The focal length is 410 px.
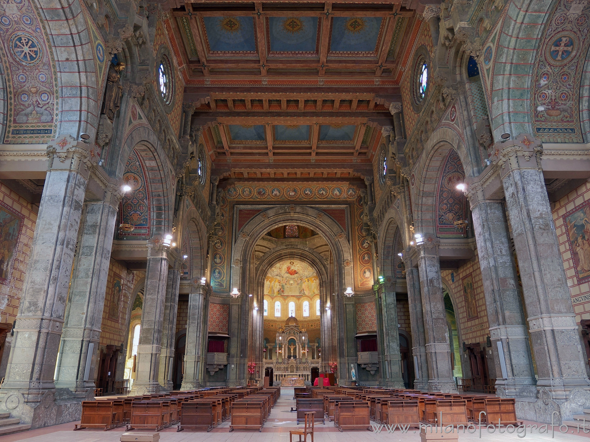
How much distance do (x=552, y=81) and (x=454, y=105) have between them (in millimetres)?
3228

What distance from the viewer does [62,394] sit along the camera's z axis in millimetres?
9683

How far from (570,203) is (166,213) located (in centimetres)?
1522

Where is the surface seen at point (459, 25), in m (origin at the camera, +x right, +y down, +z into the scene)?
(4.92, -5.84, 12.11)

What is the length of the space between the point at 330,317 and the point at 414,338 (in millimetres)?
20099

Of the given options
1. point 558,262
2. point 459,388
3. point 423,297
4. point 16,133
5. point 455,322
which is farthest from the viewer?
point 455,322

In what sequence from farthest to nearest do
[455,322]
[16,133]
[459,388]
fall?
[455,322], [459,388], [16,133]

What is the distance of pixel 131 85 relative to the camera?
43.8 ft

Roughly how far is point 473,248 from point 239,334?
17.7 m

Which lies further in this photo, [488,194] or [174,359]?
[174,359]

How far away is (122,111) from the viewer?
12.9 meters

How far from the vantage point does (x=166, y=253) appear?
17.2 m

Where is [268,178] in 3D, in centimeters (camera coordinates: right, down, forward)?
(-208, -327, 3153)

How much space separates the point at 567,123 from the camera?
11.3 m

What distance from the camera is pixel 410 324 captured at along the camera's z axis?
84.7ft

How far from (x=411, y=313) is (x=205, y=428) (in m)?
12.6

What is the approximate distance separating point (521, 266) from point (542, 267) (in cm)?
51

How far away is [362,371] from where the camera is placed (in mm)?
28012

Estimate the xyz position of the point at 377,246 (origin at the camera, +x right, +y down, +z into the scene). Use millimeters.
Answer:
(5581, 1738, 27262)

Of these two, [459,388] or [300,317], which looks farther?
[300,317]

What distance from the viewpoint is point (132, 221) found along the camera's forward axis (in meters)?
17.9

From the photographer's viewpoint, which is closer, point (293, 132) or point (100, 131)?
point (100, 131)

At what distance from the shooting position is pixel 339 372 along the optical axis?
95.3 ft
